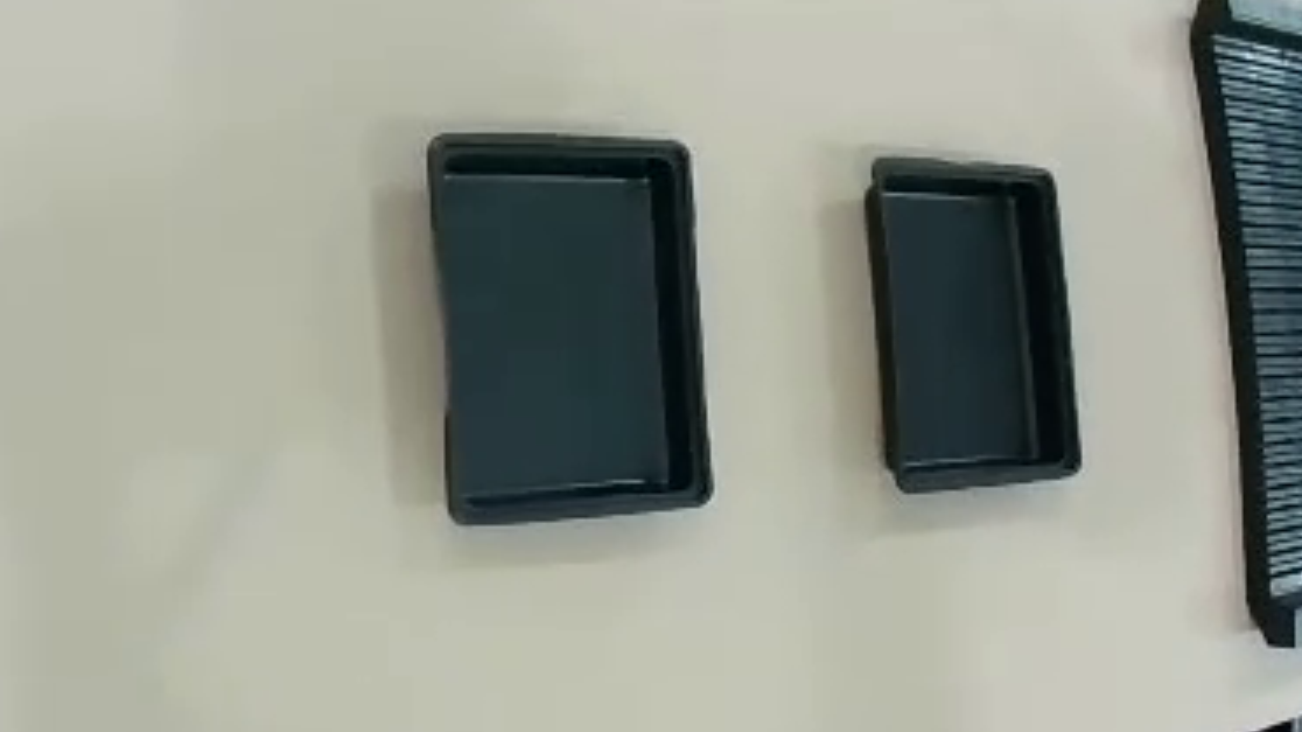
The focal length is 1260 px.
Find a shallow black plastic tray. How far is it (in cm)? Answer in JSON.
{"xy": [561, 232], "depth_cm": 64.5}
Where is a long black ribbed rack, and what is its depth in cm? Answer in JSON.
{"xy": [1268, 50], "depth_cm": 81.8}
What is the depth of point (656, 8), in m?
0.668
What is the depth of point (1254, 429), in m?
0.807
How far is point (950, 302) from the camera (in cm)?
73.0
